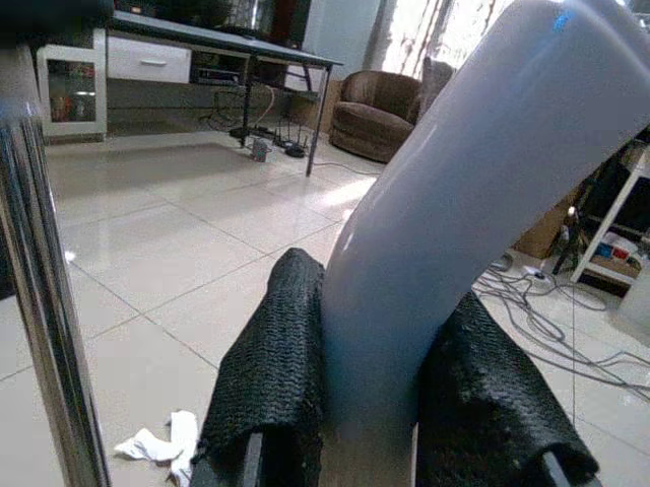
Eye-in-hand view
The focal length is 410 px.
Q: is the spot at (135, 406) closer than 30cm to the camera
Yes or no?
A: no
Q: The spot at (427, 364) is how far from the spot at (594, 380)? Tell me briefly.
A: 143.5cm or so.
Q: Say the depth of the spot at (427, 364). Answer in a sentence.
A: I'd say 6.8cm.
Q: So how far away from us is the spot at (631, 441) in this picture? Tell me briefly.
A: Maybe 102.0cm.
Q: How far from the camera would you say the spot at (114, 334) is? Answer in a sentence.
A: The depth is 95.3cm.
